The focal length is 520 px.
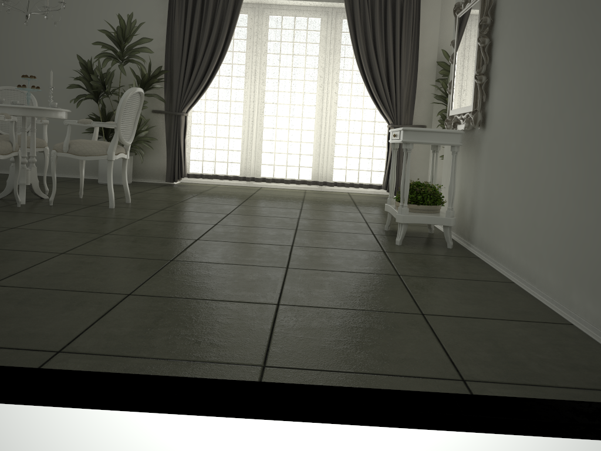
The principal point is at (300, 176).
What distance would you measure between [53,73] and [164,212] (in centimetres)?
373

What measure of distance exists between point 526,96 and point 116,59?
16.3 feet

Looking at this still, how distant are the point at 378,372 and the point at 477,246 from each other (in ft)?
6.95

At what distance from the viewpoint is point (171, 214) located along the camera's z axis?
434 cm

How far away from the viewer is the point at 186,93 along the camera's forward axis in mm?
6589

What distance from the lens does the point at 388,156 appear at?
6.58 m

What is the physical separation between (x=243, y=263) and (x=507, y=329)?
136 cm

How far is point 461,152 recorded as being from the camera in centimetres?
393

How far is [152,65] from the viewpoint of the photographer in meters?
6.90

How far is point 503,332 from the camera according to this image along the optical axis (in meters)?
1.94

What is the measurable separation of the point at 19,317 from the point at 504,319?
1823 millimetres

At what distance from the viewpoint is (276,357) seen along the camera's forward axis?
1.59 m

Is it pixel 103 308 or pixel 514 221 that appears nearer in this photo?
pixel 103 308

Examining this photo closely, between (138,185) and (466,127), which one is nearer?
(466,127)

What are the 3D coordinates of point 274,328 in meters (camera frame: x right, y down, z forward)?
(-0.09, 0.54, 1.84)

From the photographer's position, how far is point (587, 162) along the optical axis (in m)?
2.10

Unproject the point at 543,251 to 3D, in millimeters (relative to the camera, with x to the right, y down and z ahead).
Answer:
(1149, 353, 2453)

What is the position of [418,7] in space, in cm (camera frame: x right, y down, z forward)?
(150, -214, 659)

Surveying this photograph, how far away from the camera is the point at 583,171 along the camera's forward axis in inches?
83.9

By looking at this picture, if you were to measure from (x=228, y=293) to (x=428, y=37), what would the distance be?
5.46 m

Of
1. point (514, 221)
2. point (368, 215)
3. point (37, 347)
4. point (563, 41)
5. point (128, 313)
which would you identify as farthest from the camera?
point (368, 215)

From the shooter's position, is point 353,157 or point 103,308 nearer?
point 103,308

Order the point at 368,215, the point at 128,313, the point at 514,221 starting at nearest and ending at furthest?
the point at 128,313, the point at 514,221, the point at 368,215
